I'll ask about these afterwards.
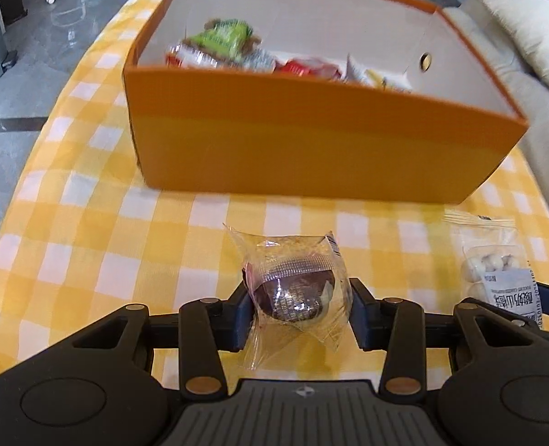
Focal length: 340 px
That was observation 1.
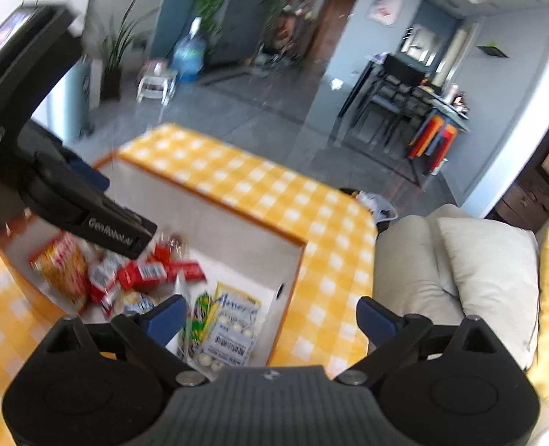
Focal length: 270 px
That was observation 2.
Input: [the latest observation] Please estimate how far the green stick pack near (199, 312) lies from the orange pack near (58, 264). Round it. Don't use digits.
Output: Seven inches
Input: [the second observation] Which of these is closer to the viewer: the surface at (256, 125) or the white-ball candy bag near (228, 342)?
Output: The white-ball candy bag near (228, 342)
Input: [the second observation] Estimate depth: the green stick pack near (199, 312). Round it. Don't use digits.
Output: Twelve inches
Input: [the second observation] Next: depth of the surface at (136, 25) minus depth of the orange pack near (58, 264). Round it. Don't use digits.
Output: Fifty inches
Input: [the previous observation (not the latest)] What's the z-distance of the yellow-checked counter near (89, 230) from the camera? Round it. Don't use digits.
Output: Nine inches
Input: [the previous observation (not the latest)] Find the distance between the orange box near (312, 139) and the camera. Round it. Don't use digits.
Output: Eight inches
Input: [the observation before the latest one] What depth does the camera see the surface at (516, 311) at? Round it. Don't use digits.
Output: Six inches
